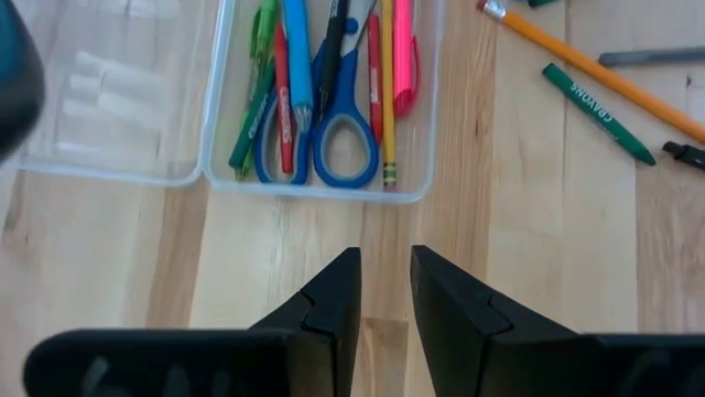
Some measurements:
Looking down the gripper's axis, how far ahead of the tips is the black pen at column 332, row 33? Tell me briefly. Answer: Something like 15.1 cm.
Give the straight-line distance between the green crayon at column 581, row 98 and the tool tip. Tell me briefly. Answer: It's 19.1 cm.
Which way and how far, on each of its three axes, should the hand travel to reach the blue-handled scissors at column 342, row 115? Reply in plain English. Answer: 1.9 cm left, 3.1 cm up and 12.5 cm forward to reach the blue-handled scissors at column 342, row 115.
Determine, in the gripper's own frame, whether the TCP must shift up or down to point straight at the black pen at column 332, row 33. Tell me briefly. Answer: The gripper should go up.
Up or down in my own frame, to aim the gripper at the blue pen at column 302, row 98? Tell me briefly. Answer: You'd move up.
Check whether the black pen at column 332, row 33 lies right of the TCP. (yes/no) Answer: No
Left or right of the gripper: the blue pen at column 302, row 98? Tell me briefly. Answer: Left, as far as I can tell.
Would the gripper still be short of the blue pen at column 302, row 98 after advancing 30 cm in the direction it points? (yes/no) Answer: No
